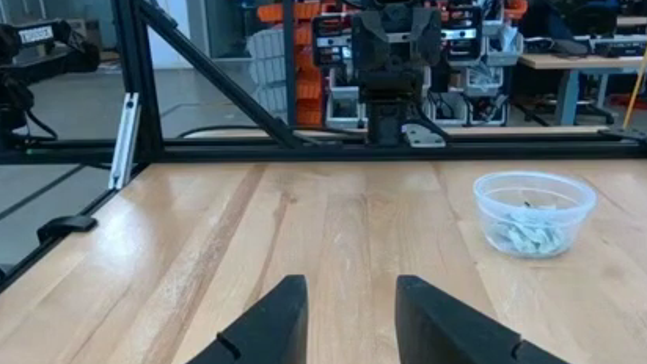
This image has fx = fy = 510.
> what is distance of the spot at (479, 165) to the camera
28.5 in
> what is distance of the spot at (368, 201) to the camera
24.1 in
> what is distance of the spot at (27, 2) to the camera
196.1 in
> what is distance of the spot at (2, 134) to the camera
30.5 in
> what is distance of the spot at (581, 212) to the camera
17.7 in
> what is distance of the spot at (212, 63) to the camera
28.8 in
